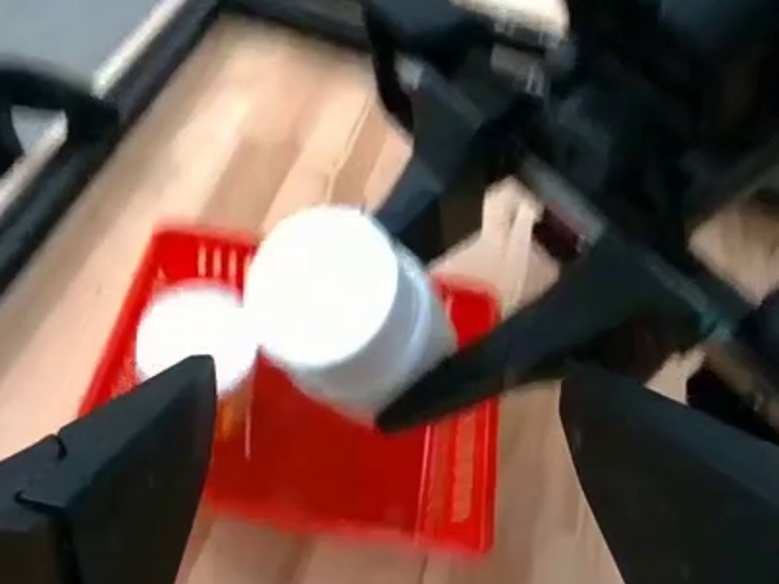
1. Someone says the pill bottle at (348, 317) is nearer to the camera than the white cap at (193, 320). Are they right?
yes
2. In image pixel coordinates, with x growing rightward, does the white cap at (193, 320) have a larger x value than the pill bottle at (348, 317)?
no
3. If this scene were split into depth-ordered layers for compositing, would the layer for the pill bottle at (348, 317) sit below the layer for the white cap at (193, 320)?
no
4. If the image were spun half a turn in its own plane, would the pill bottle at (348, 317) lie to the right or left of the white cap at (193, 320)?
left
